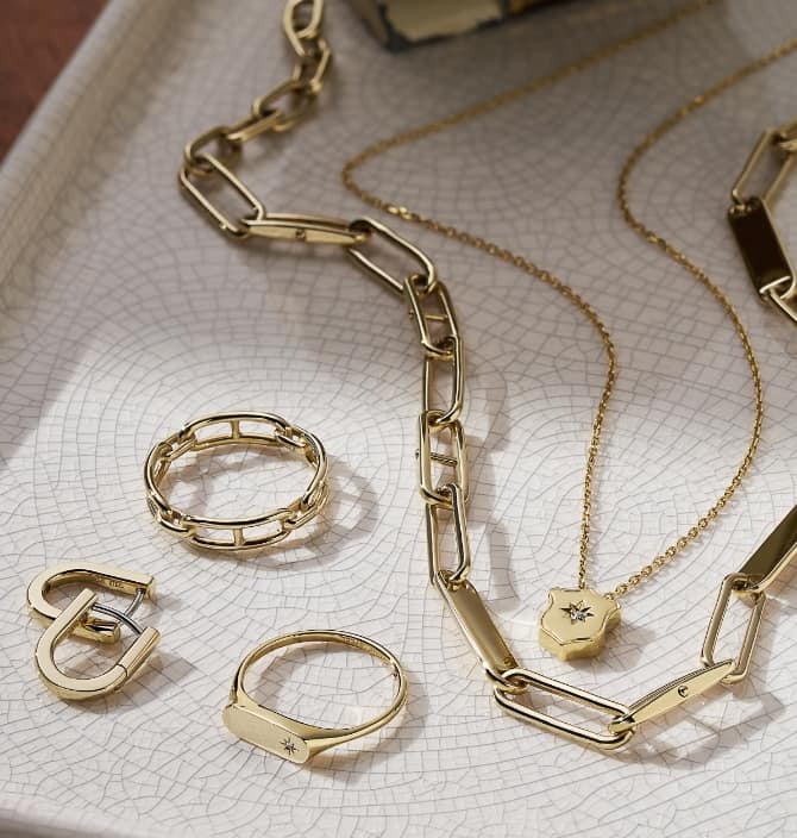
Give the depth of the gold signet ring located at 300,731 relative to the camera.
0.213 m
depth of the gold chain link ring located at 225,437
0.250 m
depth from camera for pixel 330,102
0.306 m
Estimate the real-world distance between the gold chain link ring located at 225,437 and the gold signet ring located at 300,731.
0.050 m
